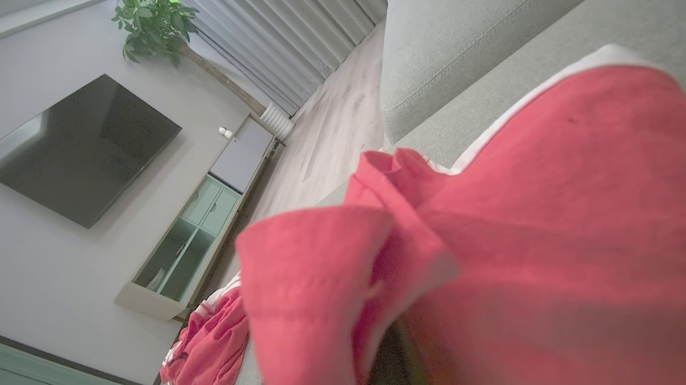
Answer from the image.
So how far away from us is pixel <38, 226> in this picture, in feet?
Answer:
6 ft
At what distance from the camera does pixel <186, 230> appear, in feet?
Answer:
7 ft
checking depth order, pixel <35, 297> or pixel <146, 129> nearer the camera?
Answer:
pixel <35, 297>
